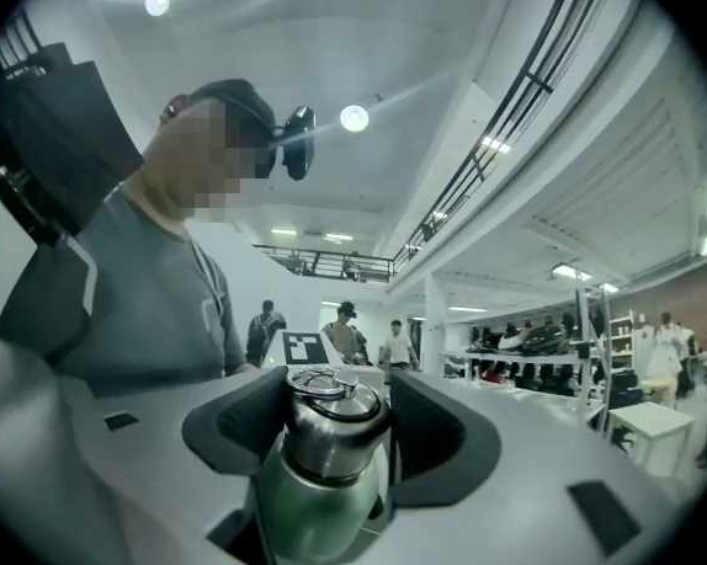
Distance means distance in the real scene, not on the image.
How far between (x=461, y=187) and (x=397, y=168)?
1870 millimetres

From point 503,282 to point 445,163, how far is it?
299.6 cm

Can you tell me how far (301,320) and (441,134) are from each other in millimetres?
4630

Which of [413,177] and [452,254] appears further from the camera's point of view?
[413,177]

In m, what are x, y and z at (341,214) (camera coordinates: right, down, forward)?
(-0.385, -2.319, 6.133)

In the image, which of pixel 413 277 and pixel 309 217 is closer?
pixel 413 277

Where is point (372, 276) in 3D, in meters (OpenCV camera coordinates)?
(0.631, -0.199, 6.121)

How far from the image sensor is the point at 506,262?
2756 millimetres

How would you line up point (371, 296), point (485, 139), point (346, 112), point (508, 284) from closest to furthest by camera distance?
point (485, 139) → point (346, 112) → point (508, 284) → point (371, 296)

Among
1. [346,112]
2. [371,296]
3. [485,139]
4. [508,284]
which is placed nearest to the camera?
[485,139]

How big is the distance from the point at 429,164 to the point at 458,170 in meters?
1.67

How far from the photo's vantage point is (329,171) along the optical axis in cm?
436.0

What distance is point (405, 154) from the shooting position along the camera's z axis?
3552mm

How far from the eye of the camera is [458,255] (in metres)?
2.26

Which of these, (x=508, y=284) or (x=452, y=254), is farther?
(x=508, y=284)

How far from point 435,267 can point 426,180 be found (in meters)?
2.77

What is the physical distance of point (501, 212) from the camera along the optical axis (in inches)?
57.83

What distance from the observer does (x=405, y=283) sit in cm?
409.2

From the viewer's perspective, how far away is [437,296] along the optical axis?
2888mm

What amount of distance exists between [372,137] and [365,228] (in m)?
3.61

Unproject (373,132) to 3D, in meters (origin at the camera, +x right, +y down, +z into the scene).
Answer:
(0.457, -3.049, 3.170)

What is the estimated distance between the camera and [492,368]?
213.5 cm

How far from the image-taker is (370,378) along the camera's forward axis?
1458 mm
